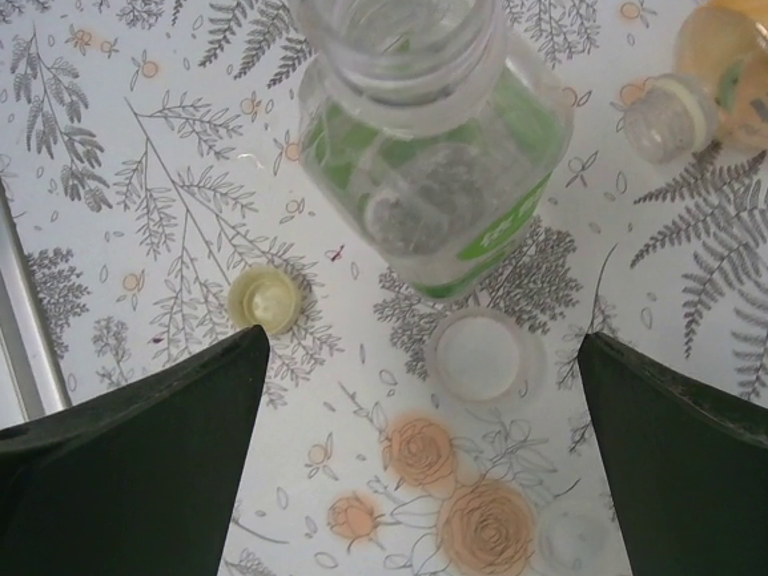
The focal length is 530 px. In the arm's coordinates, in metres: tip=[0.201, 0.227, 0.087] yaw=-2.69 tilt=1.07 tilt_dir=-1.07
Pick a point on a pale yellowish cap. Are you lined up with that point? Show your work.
Pale yellowish cap: pixel (264, 297)
Where the gripper would land if lowered straight down: (439, 355)
Offset right in the image ≈ -0.079 m
Offset up in the image ≈ 0.025 m
Image right, in the arm's axes = (cos(yaw), sin(yaw)) = (cos(-2.69), sin(-2.69)) = (-0.900, -0.436)
Image up, in the arm's axes = (-sin(yaw), cos(yaw)) = (0.436, -0.900)
Move = offset right * image right + offset up * image up = -0.079 * (-0.900, -0.436) + 0.025 * (0.436, -0.900) = (0.082, 0.012) m
New position = tip + move = (0.201, 0.227) + (0.082, 0.012) = (0.283, 0.239) m
Length of the move = sqrt(0.082^2 + 0.012^2) = 0.083 m
Lined up (within 0.02 m)? 0.083 >= 0.02, so no
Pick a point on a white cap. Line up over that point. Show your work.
White cap: pixel (477, 355)
Where the gripper would land if lowered straight down: (439, 355)
Offset right in the image ≈ 0.017 m
Offset up in the image ≈ 0.000 m
Image right, in the arm's axes = (cos(yaw), sin(yaw)) = (cos(-2.69), sin(-2.69)) = (-0.900, -0.436)
Image up, in the arm's axes = (-sin(yaw), cos(yaw)) = (0.436, -0.900)
Move = offset right * image right + offset up * image up = 0.017 * (-0.900, -0.436) + 0.000 * (0.436, -0.900) = (-0.015, -0.007) m
New position = tip + move = (0.201, 0.227) + (-0.015, -0.007) = (0.186, 0.220) m
Length of the move = sqrt((-0.015)^2 + (-0.007)^2) = 0.017 m
Lined up before the move (within 0.02 m)? 0.017 < 0.02, so yes
